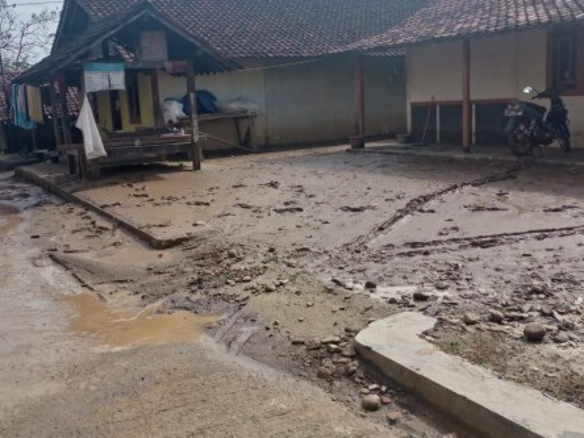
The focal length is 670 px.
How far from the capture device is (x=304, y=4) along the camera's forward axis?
24.3 m

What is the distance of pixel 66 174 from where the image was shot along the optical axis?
1645 centimetres

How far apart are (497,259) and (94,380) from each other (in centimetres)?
381

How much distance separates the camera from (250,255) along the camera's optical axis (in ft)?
22.8

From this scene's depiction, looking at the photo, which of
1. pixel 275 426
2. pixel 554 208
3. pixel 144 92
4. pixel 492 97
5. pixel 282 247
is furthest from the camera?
pixel 144 92

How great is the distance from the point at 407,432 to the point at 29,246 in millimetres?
6992

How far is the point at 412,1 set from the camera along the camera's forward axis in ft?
88.9

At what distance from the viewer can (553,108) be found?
13.0m

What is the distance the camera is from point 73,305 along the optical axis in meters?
6.14

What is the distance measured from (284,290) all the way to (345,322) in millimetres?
991

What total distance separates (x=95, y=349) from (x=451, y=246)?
12.2ft

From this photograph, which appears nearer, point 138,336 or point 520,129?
point 138,336

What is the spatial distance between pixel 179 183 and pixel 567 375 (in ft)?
33.5

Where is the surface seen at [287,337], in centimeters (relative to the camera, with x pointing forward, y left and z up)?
(476, 3, -84)

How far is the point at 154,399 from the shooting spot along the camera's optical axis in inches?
154

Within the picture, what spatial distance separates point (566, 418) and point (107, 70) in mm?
12973

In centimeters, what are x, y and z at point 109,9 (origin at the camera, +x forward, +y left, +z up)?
(1939, 534, 613)

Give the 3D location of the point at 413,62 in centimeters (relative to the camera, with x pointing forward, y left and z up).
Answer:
(1779, -319, 411)

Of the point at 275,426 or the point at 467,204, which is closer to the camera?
the point at 275,426

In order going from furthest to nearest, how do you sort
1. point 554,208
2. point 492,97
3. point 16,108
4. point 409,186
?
point 16,108
point 492,97
point 409,186
point 554,208

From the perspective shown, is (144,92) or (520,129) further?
(144,92)

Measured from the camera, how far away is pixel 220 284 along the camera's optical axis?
20.3ft

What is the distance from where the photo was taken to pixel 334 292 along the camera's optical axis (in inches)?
217
